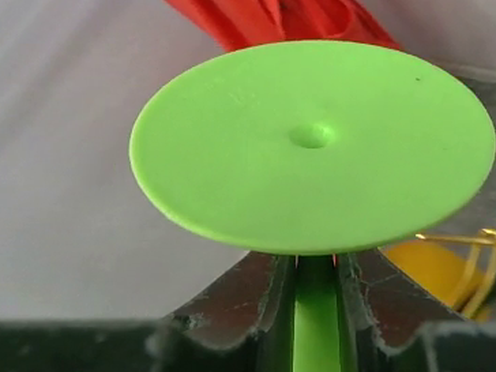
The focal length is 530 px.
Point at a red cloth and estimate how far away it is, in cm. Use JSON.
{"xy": [270, 6], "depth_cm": 48.9}
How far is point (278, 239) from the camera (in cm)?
9.0
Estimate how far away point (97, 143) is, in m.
0.762
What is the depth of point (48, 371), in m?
0.033
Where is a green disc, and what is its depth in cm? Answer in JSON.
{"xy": [293, 146], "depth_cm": 10.9}
